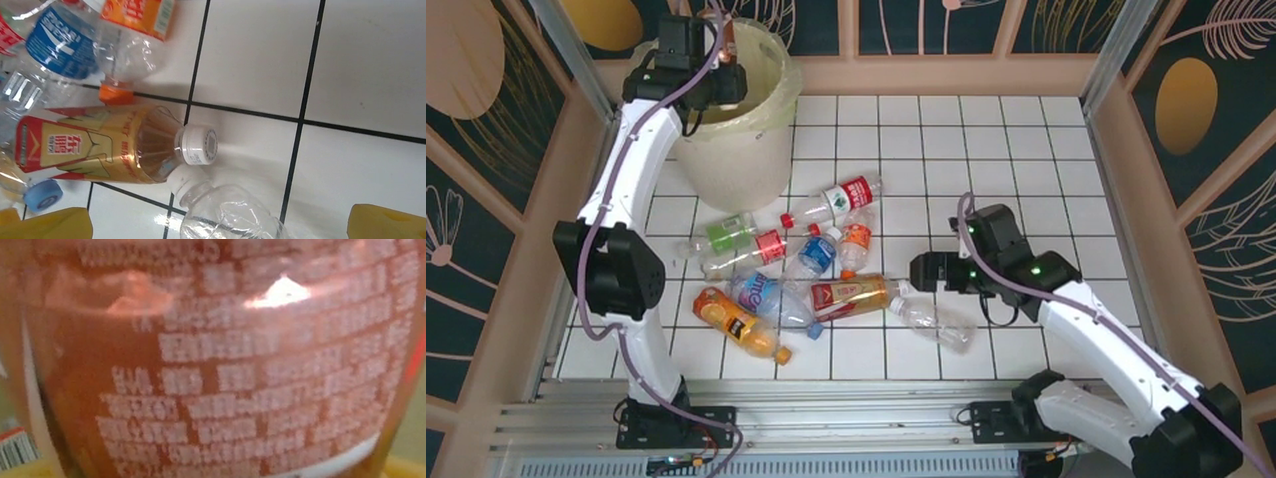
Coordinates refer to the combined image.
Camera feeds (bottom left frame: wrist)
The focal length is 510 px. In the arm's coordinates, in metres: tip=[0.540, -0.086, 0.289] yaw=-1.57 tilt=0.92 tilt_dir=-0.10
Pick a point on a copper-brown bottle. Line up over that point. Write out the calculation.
Copper-brown bottle: at (233, 296)
Spot straight below the gripper: (225, 470)
Offset right in the image ≈ -0.006 m
Offset up in the image ≈ 0.010 m
Image right, in the arm's axes = (cos(yaw), sin(yaw)) = (cos(-1.57), sin(-1.57)) = (0.001, -1.000)
Image up, in the arm's axes = (-sin(yaw), cos(yaw)) = (1.000, 0.001)
Move = offset right * image right + offset up * image up = -0.006 * (0.001, -1.000) + 0.010 * (1.000, 0.001) = (0.010, 0.006) m
Goal = tip + move = (0.540, -0.086) + (0.010, 0.006) = (0.550, -0.080) m
Distance to move = sqrt(0.010^2 + 0.006^2) = 0.012 m
Lined up before moving (within 0.02 m)? 0.012 < 0.02, so yes
